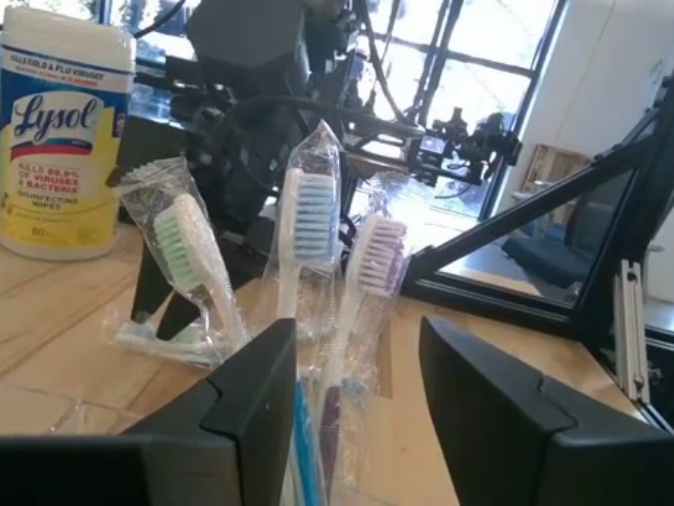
In photo terms, if a rope tied to the white lid at column 56, row 35 is pulled leftwards, does the white lid at column 56, row 35 move away from the centre or toward the centre? Away from the centre
To push the white lid at column 56, row 35 off the nearer of the photo's left and right edges, which side of it do I poke, left or right? Right
